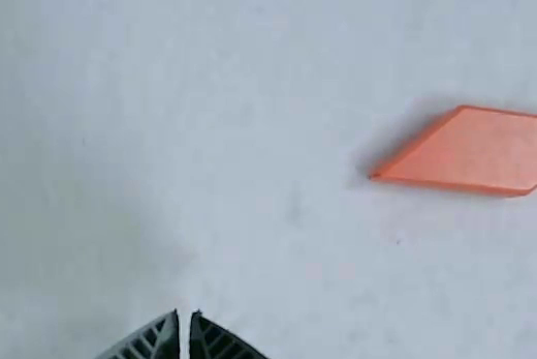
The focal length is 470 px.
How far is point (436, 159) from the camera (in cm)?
13.9
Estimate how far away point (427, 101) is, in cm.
14.5
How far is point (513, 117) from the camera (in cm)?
13.8
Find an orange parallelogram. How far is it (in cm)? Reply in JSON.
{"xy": [478, 150], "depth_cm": 13.9}
